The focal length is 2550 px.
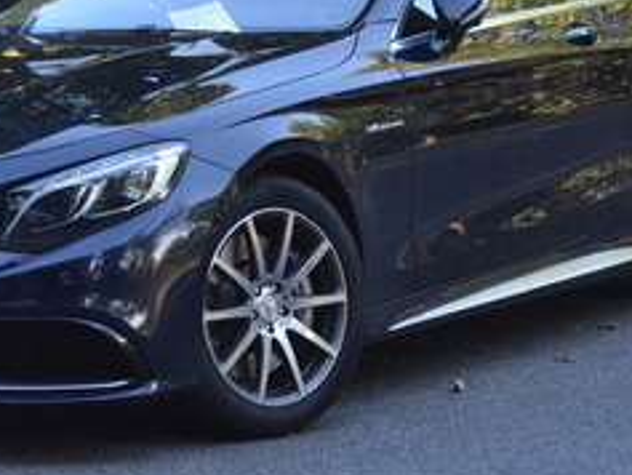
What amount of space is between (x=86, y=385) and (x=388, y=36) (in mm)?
1557

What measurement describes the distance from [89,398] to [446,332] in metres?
2.33

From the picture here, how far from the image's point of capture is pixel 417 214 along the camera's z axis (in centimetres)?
716

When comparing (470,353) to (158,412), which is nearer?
(158,412)

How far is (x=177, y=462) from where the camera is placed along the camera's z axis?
21.0 feet

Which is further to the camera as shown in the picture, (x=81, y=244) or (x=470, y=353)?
(x=470, y=353)

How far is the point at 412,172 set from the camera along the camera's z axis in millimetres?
7145

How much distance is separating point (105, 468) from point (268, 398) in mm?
522

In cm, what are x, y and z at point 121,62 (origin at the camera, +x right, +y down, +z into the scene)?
(-53, -48, 697)

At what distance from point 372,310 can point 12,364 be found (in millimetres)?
1164

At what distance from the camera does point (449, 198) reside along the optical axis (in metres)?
7.30

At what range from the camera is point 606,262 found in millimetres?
8142

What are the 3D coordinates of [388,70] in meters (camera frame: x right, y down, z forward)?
(0.20, -0.46, 7.15)

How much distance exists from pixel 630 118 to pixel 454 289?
1198 millimetres

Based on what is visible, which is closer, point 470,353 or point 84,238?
point 84,238

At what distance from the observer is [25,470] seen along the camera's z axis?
6.31m

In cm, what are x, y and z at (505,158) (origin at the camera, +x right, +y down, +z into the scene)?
(55, -23, 756)

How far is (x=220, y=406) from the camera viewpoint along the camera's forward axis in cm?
646

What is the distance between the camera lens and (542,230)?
7779 millimetres

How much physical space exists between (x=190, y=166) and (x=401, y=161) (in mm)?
916

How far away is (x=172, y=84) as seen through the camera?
667 centimetres
